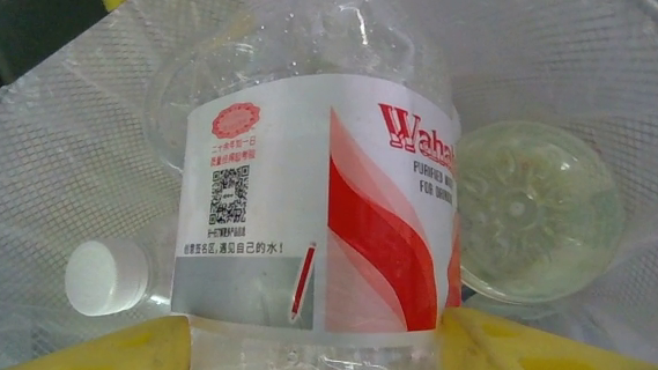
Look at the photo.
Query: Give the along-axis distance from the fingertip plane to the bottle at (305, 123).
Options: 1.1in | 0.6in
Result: 0.6in
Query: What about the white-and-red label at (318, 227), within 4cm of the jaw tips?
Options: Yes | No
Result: Yes
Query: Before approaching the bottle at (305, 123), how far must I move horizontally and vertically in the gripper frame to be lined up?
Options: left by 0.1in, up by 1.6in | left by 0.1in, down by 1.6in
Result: left by 0.1in, up by 1.6in
